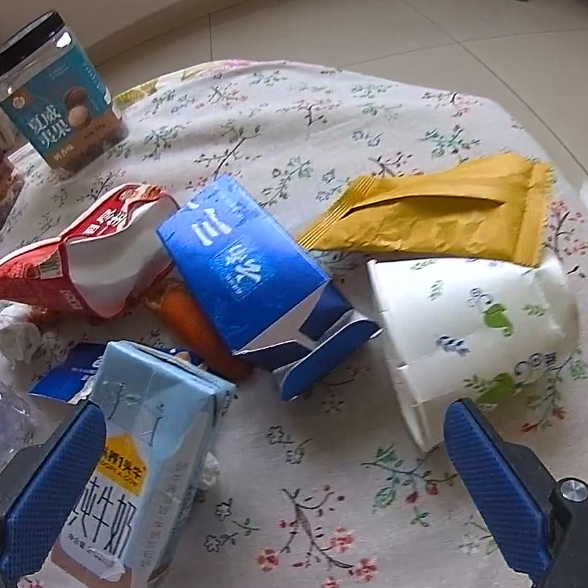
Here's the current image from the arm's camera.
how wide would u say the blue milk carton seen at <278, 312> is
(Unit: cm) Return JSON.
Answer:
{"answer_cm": 5.6}
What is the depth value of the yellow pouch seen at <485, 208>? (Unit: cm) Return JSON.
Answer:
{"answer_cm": 16.6}
